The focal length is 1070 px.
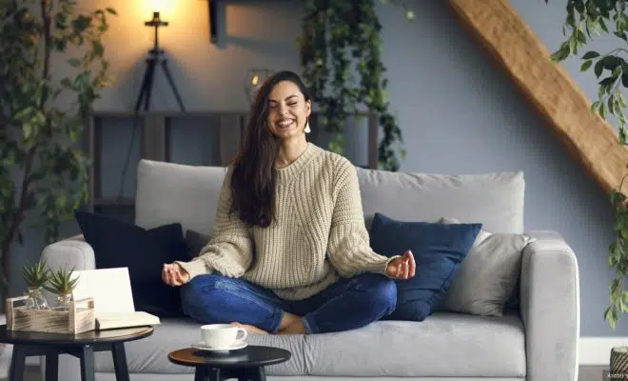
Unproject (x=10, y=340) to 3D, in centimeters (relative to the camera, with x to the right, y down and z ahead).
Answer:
(-73, 36, 259)

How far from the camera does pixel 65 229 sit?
5023mm

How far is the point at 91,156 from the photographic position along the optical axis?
4773mm

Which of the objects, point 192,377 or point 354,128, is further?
point 354,128

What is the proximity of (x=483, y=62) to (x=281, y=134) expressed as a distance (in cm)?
157

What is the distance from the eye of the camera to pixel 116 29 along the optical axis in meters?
4.98

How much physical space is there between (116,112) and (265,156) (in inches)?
54.5

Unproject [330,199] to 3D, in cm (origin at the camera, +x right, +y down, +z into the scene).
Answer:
(6, 3, 359)

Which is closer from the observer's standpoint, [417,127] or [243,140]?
[243,140]

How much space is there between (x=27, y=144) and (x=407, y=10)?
5.93 feet

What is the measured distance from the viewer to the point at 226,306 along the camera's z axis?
3357 millimetres

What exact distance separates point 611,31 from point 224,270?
231 cm

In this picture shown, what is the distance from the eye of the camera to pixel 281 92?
12.0ft

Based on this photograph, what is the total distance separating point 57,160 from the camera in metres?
4.73

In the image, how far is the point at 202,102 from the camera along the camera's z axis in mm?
4988

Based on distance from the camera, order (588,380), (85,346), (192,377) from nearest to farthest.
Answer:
1. (85,346)
2. (192,377)
3. (588,380)

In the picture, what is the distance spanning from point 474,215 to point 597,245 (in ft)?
4.32

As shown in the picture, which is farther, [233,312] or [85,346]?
[233,312]

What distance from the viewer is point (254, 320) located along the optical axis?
3.38 meters

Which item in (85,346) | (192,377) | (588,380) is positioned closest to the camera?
(85,346)

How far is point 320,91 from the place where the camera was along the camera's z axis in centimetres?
471

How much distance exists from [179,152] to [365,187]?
1.44 meters

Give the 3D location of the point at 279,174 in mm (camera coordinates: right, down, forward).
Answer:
(-119, -54, 3660)
